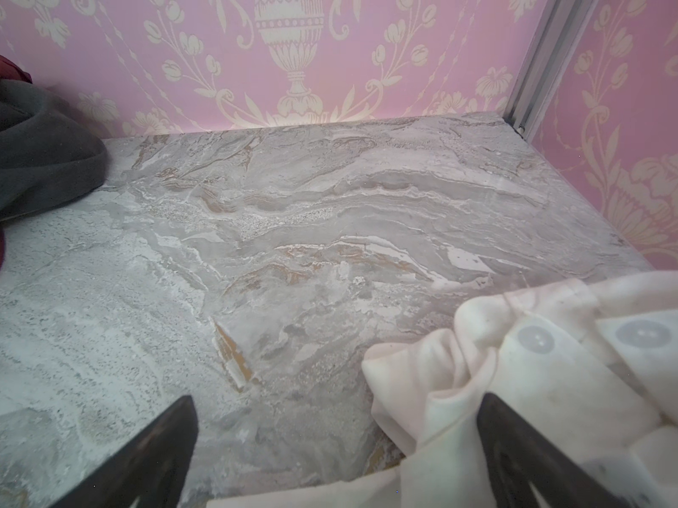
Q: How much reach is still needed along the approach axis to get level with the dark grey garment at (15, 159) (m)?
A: around 0.202 m
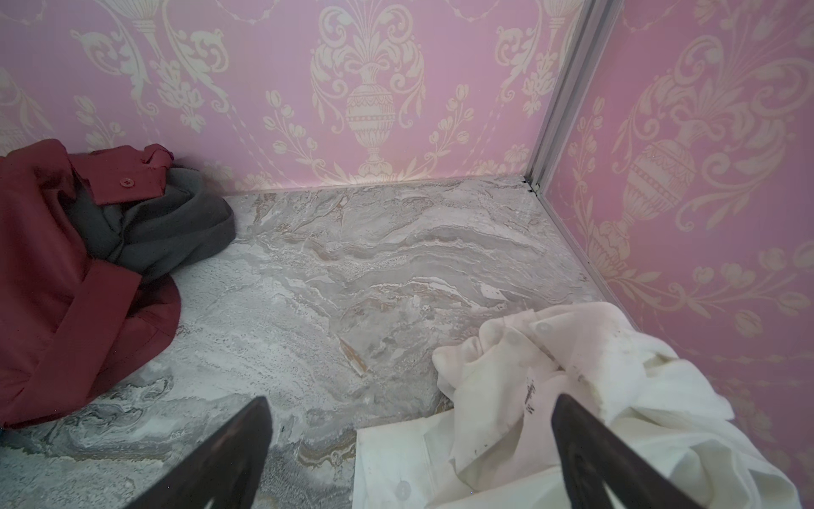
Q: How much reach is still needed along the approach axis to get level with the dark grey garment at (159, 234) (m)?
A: around 0.258 m
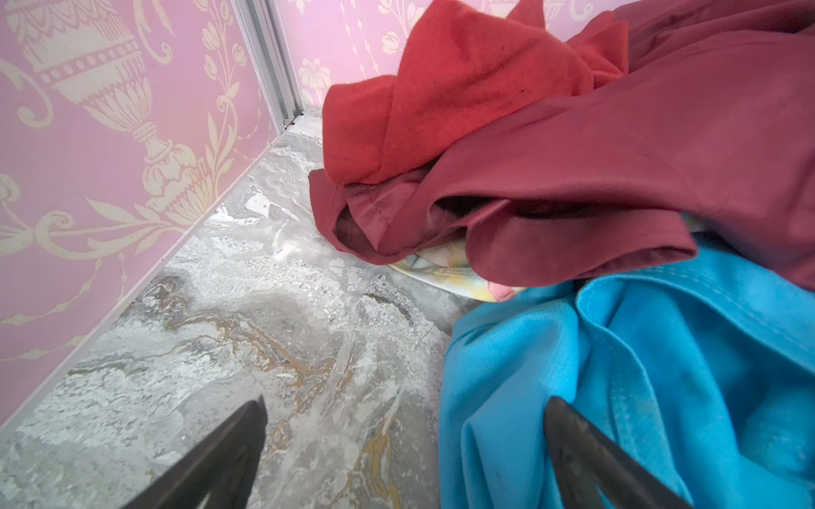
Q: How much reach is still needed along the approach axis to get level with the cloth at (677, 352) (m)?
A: around 0.022 m
